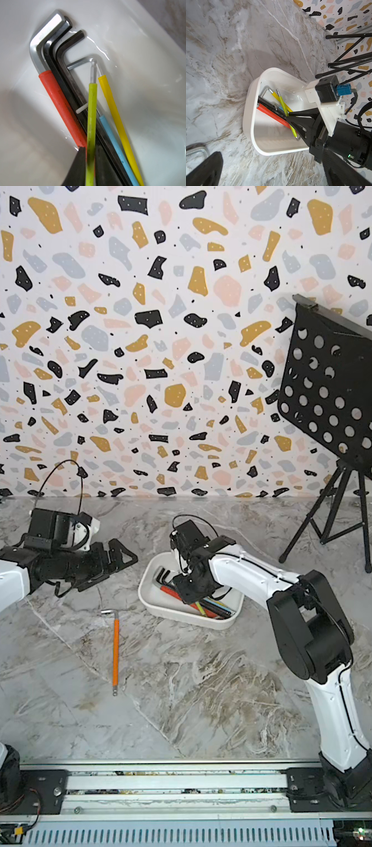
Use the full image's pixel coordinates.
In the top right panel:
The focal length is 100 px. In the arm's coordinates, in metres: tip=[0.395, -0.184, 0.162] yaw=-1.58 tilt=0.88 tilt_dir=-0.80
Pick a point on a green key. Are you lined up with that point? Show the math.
Green key: pixel (286, 111)
Going straight down, the gripper lands at: (224, 130)
Error right in the image ≈ 0.153 m
Error up in the image ≈ 0.033 m
Image right, in the arm's axes = (cos(yaw), sin(yaw)) = (cos(-1.58), sin(-1.58)) = (-0.009, -1.000)
Image up, in the arm's axes = (-sin(yaw), cos(yaw)) = (1.000, -0.009)
Move = error right · image right + error up · image up = 0.153 · (-0.009, -1.000) + 0.033 · (1.000, -0.009) = (0.032, -0.153) m
New position = tip + move = (0.395, -0.184) + (0.032, -0.153) = (0.427, -0.337) m
Length of the move = √(0.032² + (-0.153)²) = 0.156 m
Lined up (within 0.02 m)? 0.156 ≥ 0.02, so no
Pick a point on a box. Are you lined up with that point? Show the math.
Box: pixel (249, 122)
Going straight down, the gripper lands at: (224, 130)
Error right in the image ≈ 0.025 m
Error up in the image ≈ 0.018 m
Image right, in the arm's axes = (cos(yaw), sin(yaw)) = (cos(-1.58), sin(-1.58)) = (-0.009, -1.000)
Image up, in the arm's axes = (-sin(yaw), cos(yaw)) = (1.000, -0.009)
Move = error right · image right + error up · image up = 0.025 · (-0.009, -1.000) + 0.018 · (1.000, -0.009) = (0.018, -0.025) m
New position = tip + move = (0.395, -0.184) + (0.018, -0.025) = (0.413, -0.209) m
Length of the move = √(0.018² + (-0.025)²) = 0.031 m
Lined up (within 0.02 m)? 0.031 ≥ 0.02, so no
